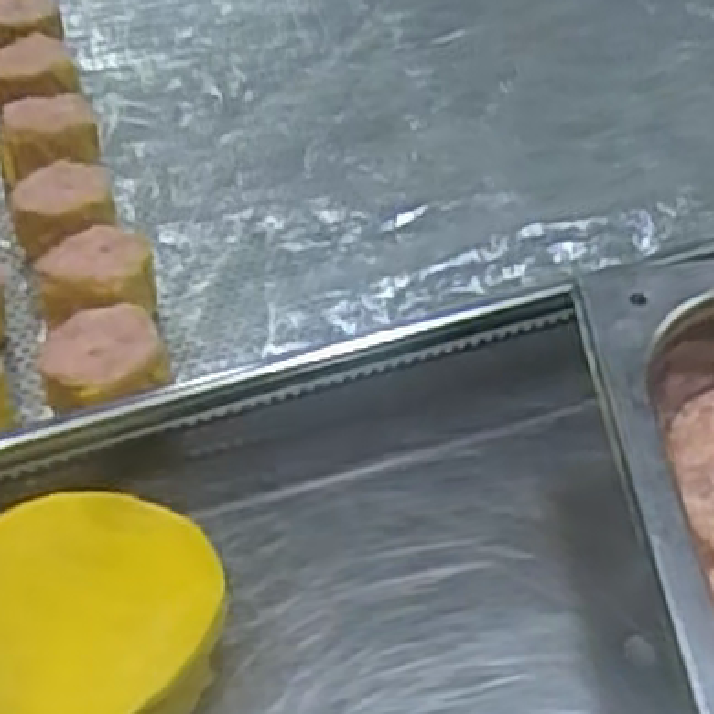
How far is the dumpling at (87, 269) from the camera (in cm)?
43.7
